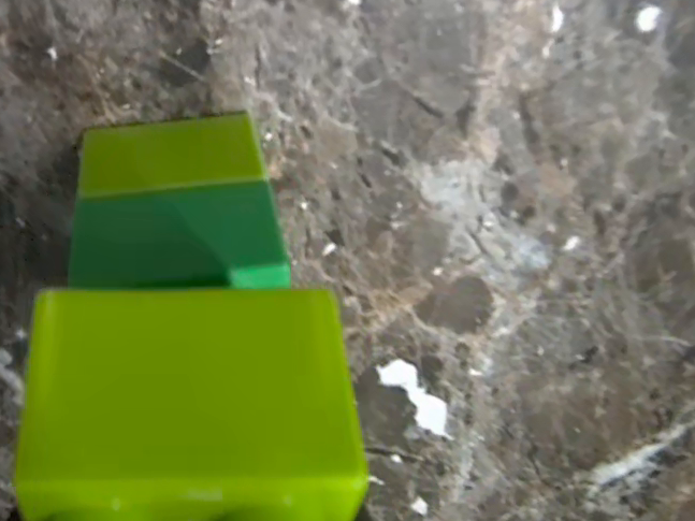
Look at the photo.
**Question:** Would you say the lime brick at (189, 398) lies more than 9 cm from where the camera is? (yes/no)
**Answer:** No

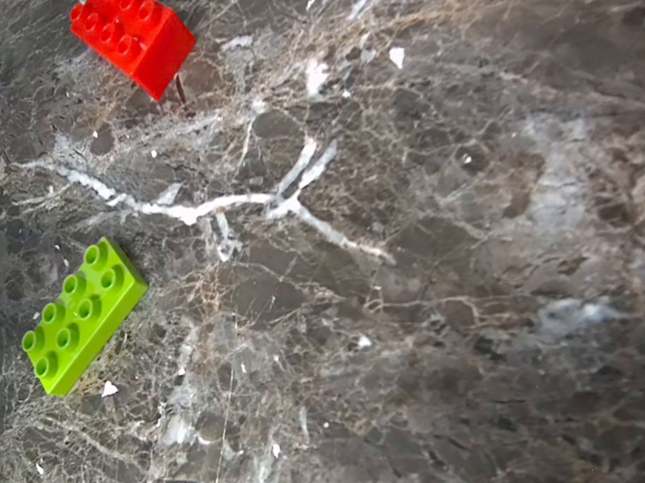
**Question:** Would you say the long lime brick at (83, 315) lies more than 50 cm from where the camera is? (yes/no)
**Answer:** No

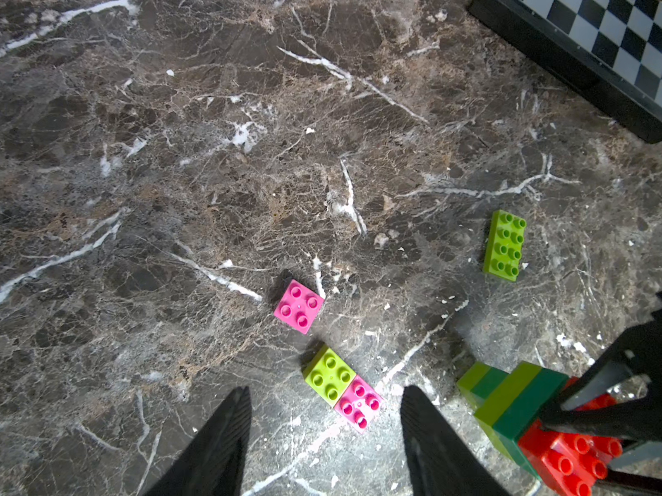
**Question:** Would you say the point at (465, 264) lies more than 10 cm from where the camera is? (yes/no)
**Answer:** Yes

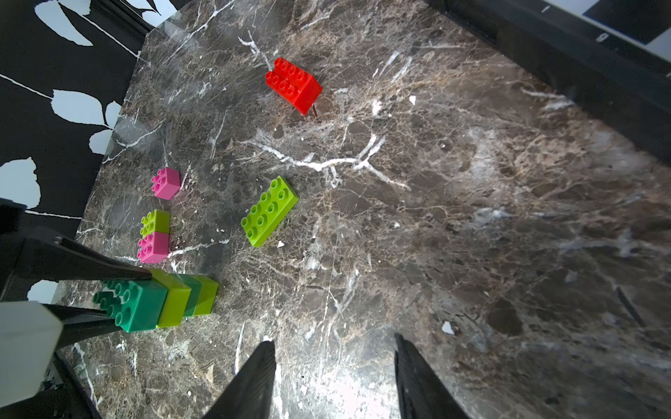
**Question:** Would you say the point at (141, 161) lies more than 20 cm from where the camera is? (yes/no)
**Answer:** Yes

